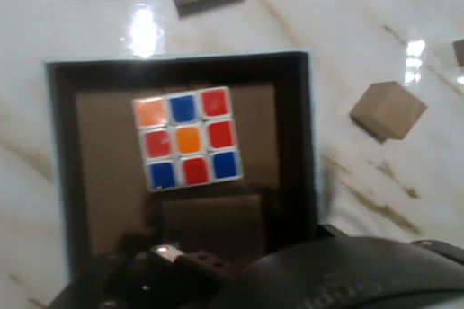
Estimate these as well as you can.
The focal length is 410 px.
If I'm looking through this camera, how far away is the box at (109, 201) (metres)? Around 0.293 m
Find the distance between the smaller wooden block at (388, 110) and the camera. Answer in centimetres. Around 27.3 cm
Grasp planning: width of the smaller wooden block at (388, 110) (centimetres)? Around 4.0 cm
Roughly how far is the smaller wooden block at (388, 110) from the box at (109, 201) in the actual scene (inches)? Around 8.0 in
